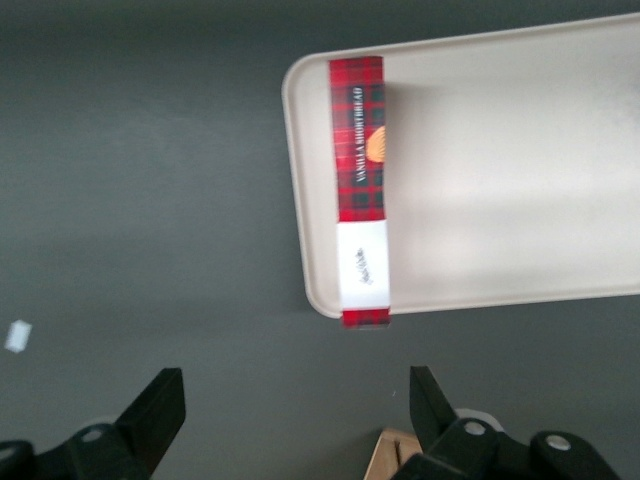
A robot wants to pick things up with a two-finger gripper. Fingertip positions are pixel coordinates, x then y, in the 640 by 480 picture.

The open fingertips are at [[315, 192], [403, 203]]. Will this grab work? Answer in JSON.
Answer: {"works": true}

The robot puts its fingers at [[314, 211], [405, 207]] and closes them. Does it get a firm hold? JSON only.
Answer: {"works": true}

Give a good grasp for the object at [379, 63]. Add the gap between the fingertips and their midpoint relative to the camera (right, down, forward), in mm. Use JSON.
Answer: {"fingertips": [[323, 198], [394, 195]], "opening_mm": 58, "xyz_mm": [30, -40, 318]}

